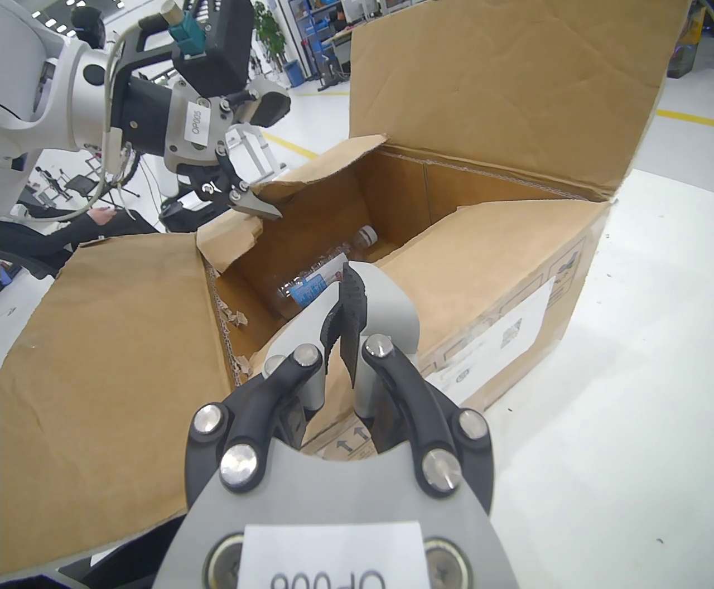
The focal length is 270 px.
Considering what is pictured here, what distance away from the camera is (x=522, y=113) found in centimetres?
17.1

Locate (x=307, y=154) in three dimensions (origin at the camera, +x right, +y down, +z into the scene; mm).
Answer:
(-405, -1329, 2673)

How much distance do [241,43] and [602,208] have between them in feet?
0.775

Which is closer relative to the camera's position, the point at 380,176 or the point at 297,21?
the point at 380,176

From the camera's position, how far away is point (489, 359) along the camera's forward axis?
165 mm

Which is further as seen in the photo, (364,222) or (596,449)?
(364,222)

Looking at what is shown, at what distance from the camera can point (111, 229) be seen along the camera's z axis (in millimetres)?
1550

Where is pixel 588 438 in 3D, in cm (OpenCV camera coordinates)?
(19.1, 12.0, 19.5)

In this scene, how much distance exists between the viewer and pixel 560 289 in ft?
0.540

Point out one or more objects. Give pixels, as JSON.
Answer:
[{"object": "clear bottle", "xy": [316, 284]}]

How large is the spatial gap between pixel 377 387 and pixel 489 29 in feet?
0.804

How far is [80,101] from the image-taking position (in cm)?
17.6

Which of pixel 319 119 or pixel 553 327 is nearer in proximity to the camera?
pixel 553 327

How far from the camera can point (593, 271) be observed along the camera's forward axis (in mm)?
280

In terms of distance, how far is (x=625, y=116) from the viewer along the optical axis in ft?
0.411

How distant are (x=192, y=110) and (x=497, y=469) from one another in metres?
0.391

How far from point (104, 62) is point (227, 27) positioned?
110 mm

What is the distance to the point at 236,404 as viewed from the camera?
0.076m
